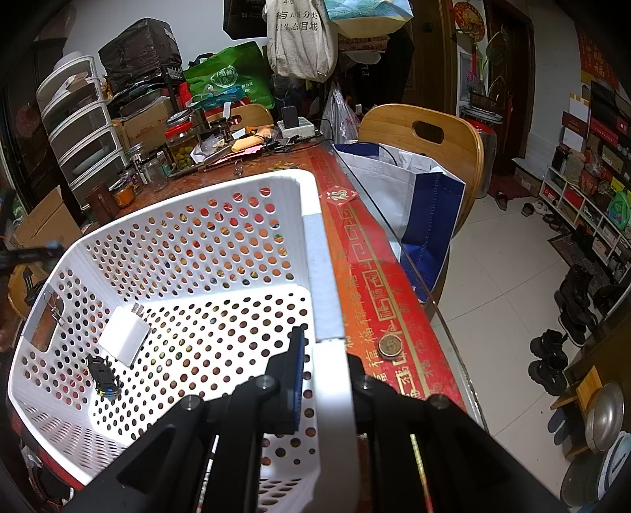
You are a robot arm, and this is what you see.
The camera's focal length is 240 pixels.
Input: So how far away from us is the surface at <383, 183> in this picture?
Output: about 51.7 cm
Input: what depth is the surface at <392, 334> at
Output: about 22.5 cm
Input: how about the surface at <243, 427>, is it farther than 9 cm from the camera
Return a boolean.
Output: false
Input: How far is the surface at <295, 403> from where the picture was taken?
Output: about 7.7 cm
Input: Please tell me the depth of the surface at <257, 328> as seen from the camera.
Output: about 23.5 cm
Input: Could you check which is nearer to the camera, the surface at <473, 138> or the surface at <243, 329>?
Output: the surface at <243, 329>
